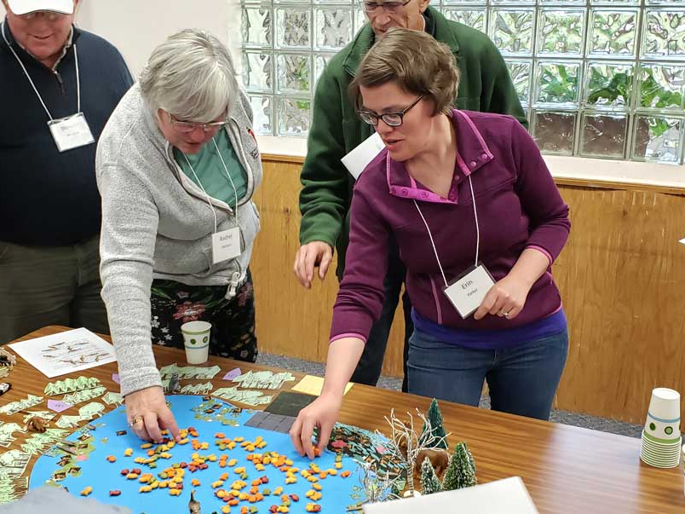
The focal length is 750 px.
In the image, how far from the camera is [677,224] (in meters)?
2.76

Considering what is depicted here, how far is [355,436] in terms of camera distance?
1485 mm

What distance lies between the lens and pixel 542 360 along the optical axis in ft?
5.57

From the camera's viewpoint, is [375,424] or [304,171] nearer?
[375,424]

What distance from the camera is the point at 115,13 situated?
138 inches

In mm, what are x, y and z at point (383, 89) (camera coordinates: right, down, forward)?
(84, -339, 1523)

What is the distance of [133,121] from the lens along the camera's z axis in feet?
5.54

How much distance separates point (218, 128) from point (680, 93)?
6.15ft

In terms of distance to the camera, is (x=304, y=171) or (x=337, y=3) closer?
(x=304, y=171)

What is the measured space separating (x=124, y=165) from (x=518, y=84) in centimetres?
183

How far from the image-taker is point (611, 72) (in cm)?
281

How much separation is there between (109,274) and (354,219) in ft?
1.77

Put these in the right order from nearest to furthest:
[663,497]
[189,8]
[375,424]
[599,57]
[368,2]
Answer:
[663,497] < [375,424] < [368,2] < [599,57] < [189,8]

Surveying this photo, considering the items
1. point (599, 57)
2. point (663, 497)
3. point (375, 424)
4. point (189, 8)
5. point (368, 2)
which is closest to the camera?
point (663, 497)

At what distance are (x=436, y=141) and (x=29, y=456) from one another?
103 cm

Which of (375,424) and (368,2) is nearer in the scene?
(375,424)

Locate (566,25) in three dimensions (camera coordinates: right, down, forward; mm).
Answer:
(846, -877, 2833)

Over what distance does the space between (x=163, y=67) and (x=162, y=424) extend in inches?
29.0

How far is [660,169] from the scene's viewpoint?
9.28 ft

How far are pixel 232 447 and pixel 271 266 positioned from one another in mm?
2098

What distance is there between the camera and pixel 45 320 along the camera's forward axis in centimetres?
223

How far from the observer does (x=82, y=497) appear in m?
1.31

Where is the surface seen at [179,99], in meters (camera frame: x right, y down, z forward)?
(-0.34, -0.33, 1.58)
